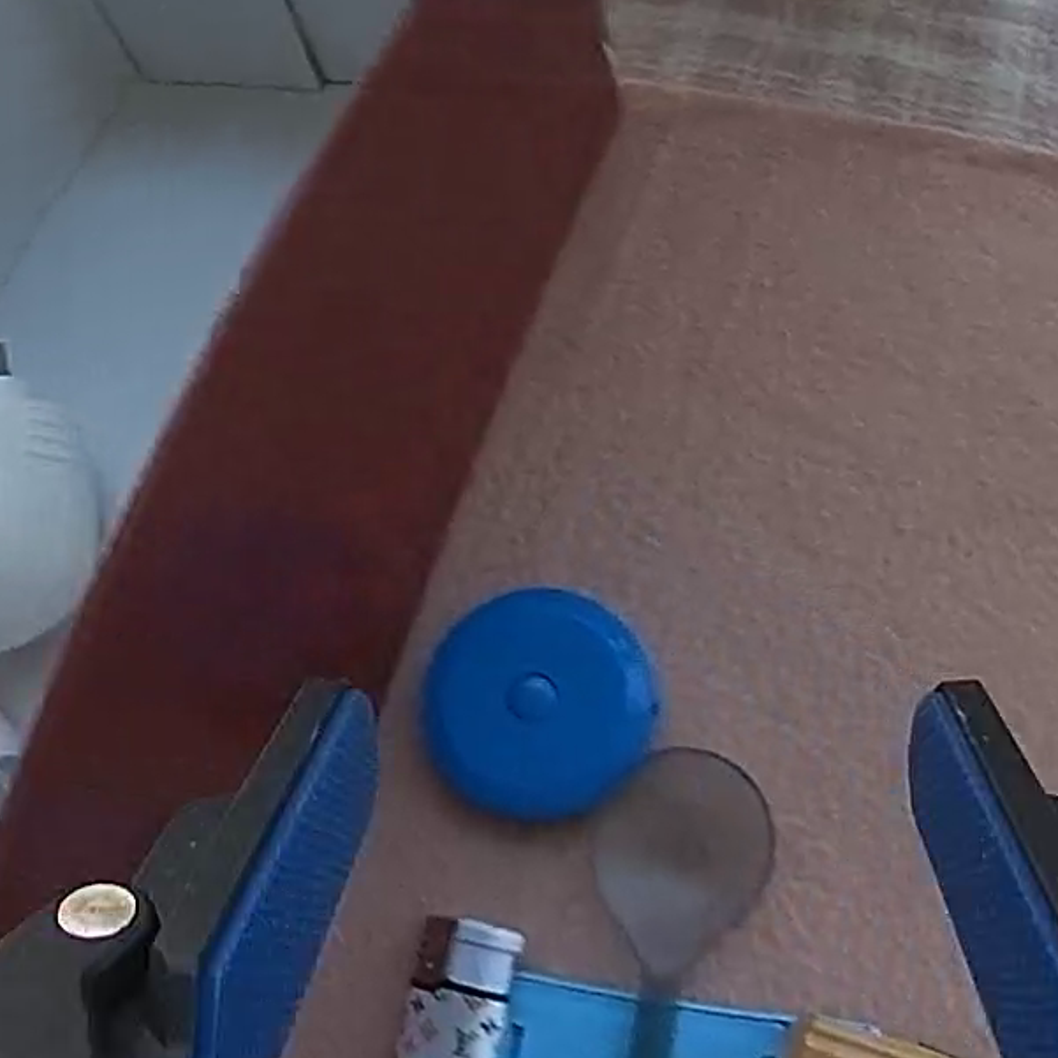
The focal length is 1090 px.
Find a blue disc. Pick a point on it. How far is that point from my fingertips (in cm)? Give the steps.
Where the fingertips would meet: pixel (648, 717), depth ≈ 12.9 cm
Blue disc: pixel (541, 701), depth ≈ 21.9 cm
Ahead = object depth - fingertip depth = 21.9 - 12.9 = 9.0 cm
Right of the fingertips ≈ -2.1 cm
Down from the fingertips ≈ 2.2 cm
Distance = √(ahead² + right² + down²) = √(9.0² + (-2.1)² + 2.2²) = 9.5 cm
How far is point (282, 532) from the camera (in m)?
0.18
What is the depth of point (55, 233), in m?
0.33
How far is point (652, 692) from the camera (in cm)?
22.0
